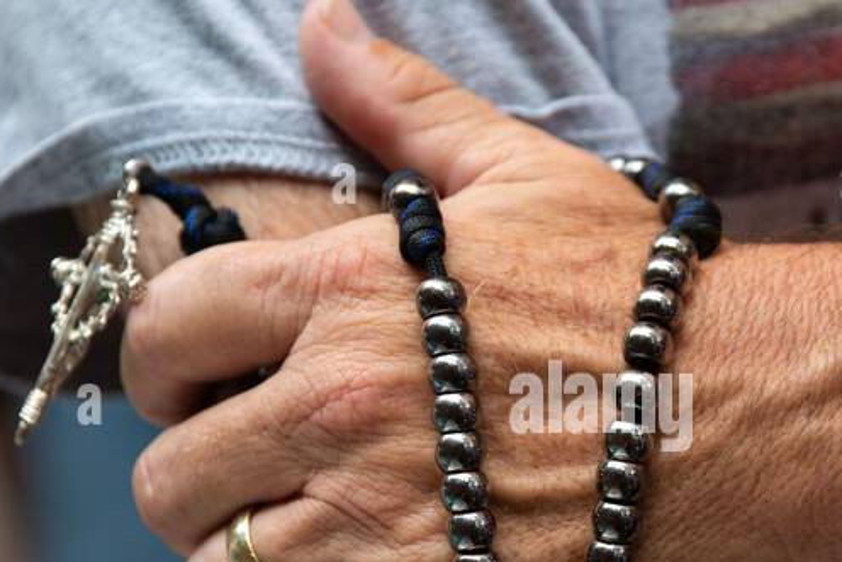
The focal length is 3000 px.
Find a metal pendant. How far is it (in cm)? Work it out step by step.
Position in the image: (87, 296)
Edges: (21, 443), (145, 165)
Size in pixels = √((145 - 21)² + (443 - 165)²) = 304 px
True size ≈ 6.5 cm
Distance from the camera = focal length × true size / size in pixels = 3000 × 6.5 / 304 = 64.1 cm
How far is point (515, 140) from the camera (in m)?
0.64
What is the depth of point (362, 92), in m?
0.63
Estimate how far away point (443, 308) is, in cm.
60.8
